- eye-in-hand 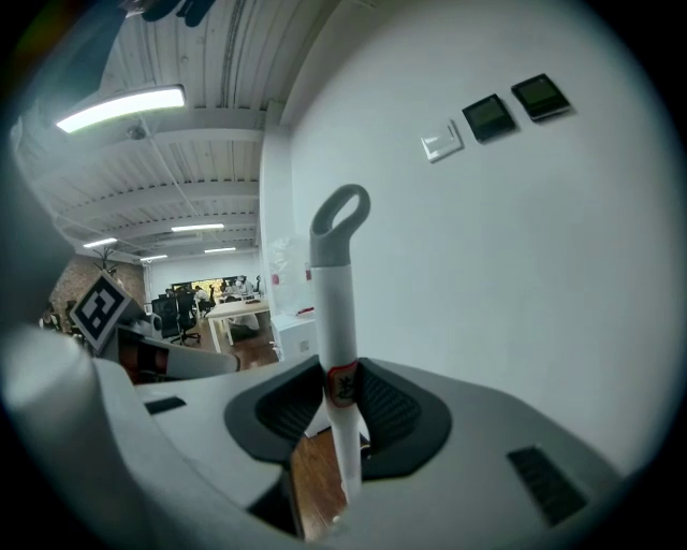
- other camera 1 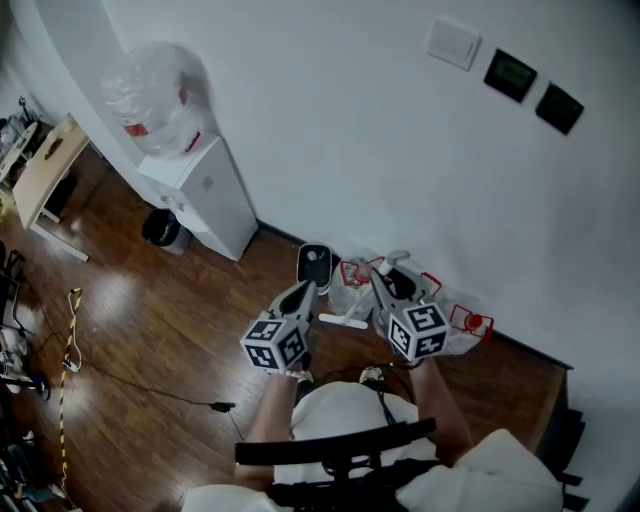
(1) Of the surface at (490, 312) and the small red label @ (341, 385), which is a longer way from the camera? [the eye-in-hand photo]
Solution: the surface at (490, 312)
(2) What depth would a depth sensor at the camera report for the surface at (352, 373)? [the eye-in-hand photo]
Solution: about 8.8 cm
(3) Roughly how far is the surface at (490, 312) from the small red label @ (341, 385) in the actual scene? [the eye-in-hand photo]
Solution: about 34.1 cm
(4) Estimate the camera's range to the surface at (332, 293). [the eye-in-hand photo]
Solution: about 8.2 cm
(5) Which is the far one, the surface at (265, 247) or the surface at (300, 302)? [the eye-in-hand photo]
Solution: the surface at (265, 247)
